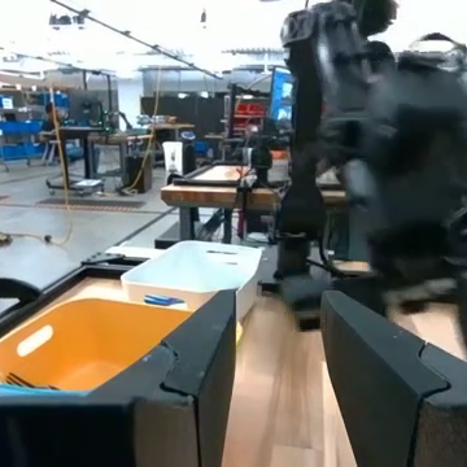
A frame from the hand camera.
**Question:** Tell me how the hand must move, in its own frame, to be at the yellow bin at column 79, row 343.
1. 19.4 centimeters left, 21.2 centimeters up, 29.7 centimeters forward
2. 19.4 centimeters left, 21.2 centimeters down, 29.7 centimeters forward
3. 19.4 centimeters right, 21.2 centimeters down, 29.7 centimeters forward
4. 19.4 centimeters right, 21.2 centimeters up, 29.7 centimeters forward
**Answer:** 2.

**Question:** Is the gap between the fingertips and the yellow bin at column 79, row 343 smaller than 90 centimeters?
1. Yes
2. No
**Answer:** 1.

